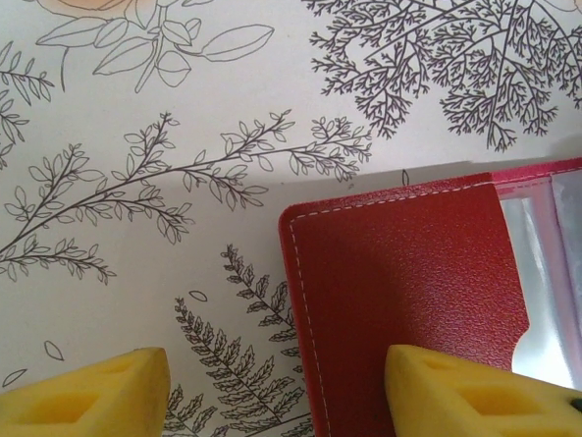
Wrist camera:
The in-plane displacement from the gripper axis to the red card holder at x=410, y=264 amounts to 1.3 in right and 0.8 in up.
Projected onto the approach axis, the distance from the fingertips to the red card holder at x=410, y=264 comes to 0.5 in.
